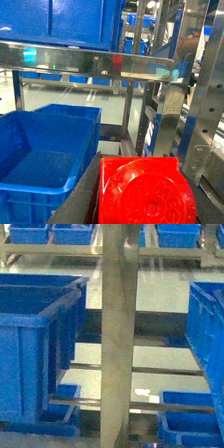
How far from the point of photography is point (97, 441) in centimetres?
56.8

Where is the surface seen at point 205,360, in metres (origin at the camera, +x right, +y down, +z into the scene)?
(0.198, 0.054, 0.834)

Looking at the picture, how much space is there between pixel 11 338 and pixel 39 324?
0.052m

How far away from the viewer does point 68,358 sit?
83.5 centimetres

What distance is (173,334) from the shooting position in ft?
4.057

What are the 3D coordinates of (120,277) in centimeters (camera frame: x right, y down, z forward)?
(0.9, -6.4, 44.2)

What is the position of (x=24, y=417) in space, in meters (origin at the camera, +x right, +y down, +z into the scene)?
(-0.135, 0.126, 0.589)

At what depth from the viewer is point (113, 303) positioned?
454 millimetres

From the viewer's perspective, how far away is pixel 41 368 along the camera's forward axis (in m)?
0.585

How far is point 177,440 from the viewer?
3.416ft

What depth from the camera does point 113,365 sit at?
478mm

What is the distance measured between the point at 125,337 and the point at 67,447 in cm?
19.9

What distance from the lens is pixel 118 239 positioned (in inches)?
16.79

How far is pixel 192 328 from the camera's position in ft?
3.441
